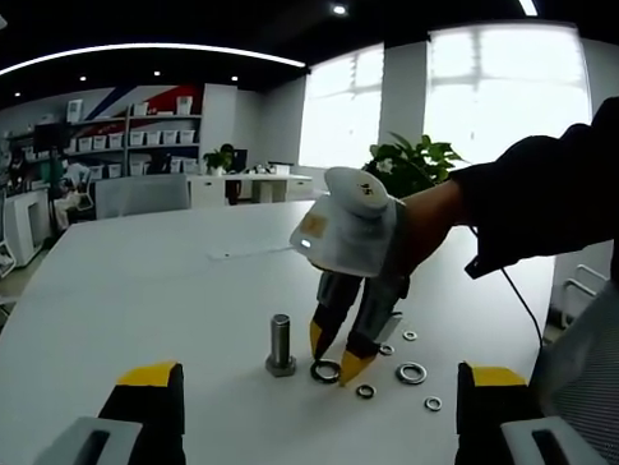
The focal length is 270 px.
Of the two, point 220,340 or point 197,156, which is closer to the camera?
point 220,340

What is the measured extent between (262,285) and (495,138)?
107.11 inches

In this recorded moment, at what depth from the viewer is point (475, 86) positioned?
2.150 m

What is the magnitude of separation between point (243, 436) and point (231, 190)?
4.068 metres

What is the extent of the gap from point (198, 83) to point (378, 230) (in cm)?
627.0

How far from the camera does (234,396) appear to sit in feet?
0.707

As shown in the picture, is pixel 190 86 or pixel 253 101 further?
pixel 253 101

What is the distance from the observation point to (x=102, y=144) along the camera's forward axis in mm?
3871

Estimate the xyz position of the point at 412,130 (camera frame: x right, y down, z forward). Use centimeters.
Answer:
(118.2, -118.8, 281.0)

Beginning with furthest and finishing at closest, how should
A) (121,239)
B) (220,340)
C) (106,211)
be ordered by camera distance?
1. (106,211)
2. (121,239)
3. (220,340)

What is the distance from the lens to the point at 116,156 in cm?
411.3

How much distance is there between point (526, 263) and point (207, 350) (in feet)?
3.097

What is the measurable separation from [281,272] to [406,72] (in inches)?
128.75

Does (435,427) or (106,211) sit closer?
(435,427)

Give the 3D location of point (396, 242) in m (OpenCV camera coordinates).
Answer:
(0.066, 0.007, 0.199)

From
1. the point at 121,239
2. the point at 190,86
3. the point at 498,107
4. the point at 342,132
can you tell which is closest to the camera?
the point at 121,239

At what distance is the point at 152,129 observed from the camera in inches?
176.71

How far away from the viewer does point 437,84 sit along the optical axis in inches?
99.10

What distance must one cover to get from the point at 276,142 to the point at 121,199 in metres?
4.797

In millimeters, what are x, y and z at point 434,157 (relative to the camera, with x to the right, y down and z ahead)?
(447, -275, 875)

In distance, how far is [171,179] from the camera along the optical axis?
42.93 inches

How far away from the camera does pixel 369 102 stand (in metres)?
3.444

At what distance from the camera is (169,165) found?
3875 mm
